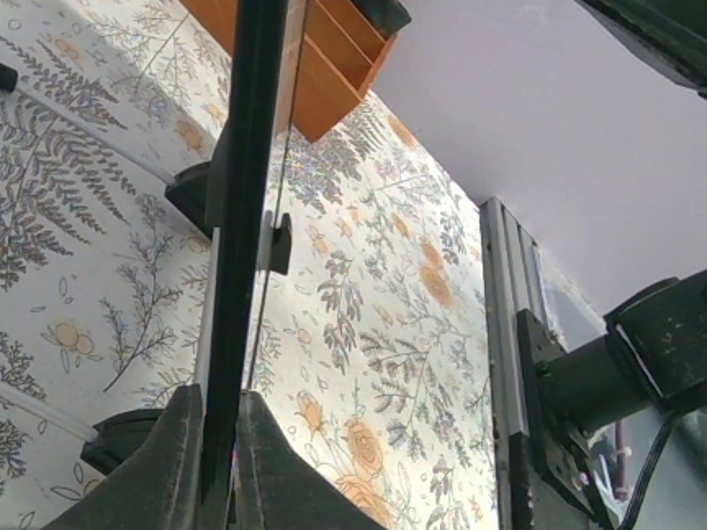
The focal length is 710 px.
- How far does the camera sit from the spot at pixel 144,522? Reply in plain English.
- I'd say 74 millimetres.
- Order the spot at pixel 136,375 and the spot at pixel 603,0 by distance to the camera: which is closest? Reply in plain English.
- Looks like the spot at pixel 603,0.
- Which is further into the scene, the spot at pixel 621,108 or the spot at pixel 249,123? Reply in plain English.
- That would be the spot at pixel 621,108.
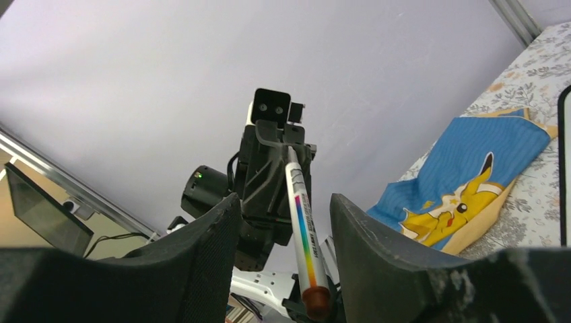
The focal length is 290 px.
- How far does the camera sit from the spot at pixel 415,23? Reply in plain English.
- I'd say 700 millimetres.
- Which is further into the scene, the spot at pixel 308,141 or the spot at pixel 250,292? Reply in plain English.
- That would be the spot at pixel 308,141.
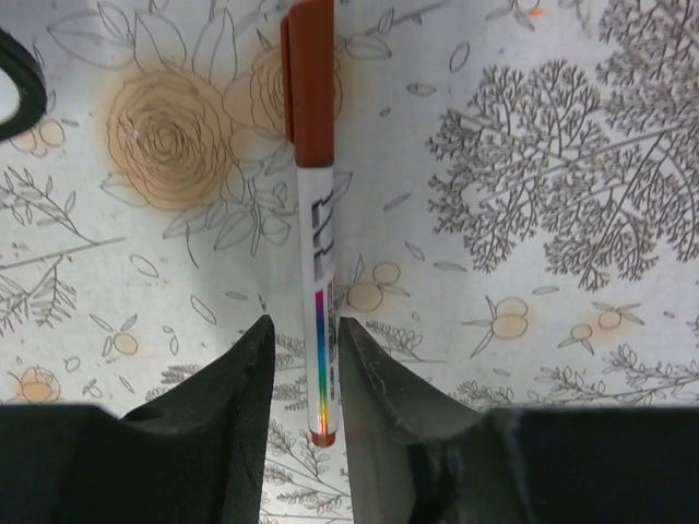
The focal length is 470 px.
- How far does the camera sit from the spot at pixel 686,328? Reply in plain English.
- I'd say 155 millimetres.
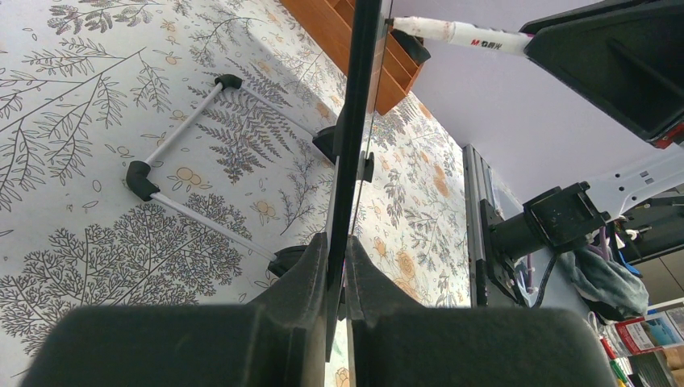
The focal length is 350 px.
- How far does the camera sit from the spot at pixel 525,71? Reply in plain English.
- I'd say 704 millimetres.
